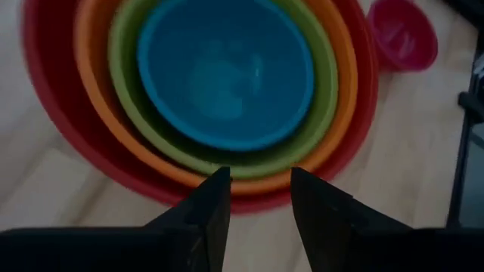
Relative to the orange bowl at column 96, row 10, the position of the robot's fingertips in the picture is lower.
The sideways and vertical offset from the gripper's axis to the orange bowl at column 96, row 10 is 11.6 centimeters left and 8.2 centimeters up.
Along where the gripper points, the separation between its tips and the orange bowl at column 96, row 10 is 9.6 centimeters.
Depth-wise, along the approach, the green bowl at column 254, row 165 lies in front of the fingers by 7.4 centimeters.
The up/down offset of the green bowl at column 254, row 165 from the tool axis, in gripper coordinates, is 2.8 centimeters down.
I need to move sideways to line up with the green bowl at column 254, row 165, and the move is 0.2 centimeters left.
